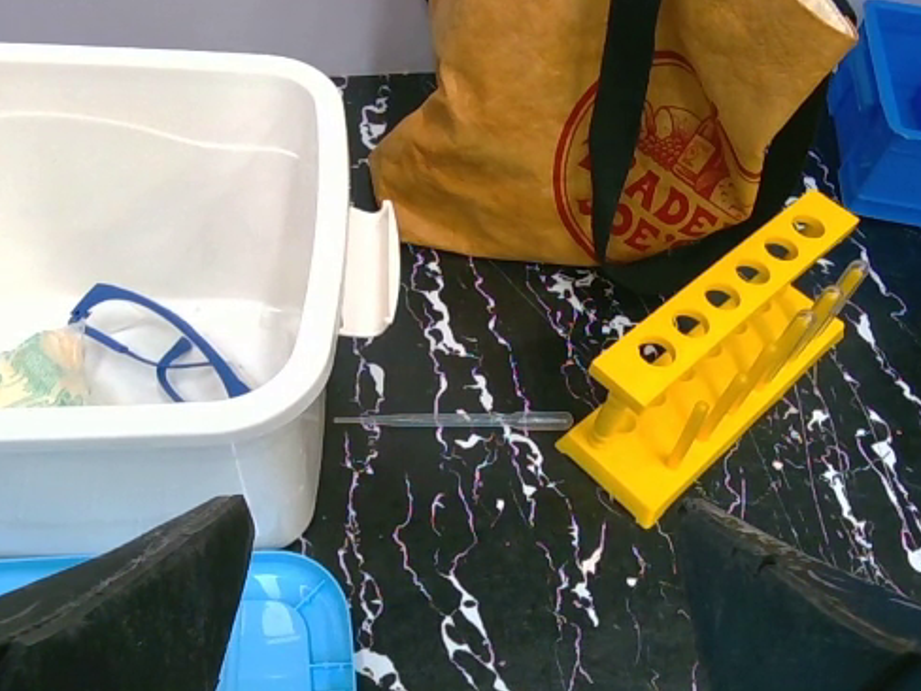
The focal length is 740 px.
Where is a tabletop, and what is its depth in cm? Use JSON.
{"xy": [485, 601], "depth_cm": 42.2}
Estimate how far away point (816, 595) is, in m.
0.093
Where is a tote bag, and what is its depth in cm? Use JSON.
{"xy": [618, 91], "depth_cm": 43.3}
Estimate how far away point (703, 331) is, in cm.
43.2
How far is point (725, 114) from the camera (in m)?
0.405
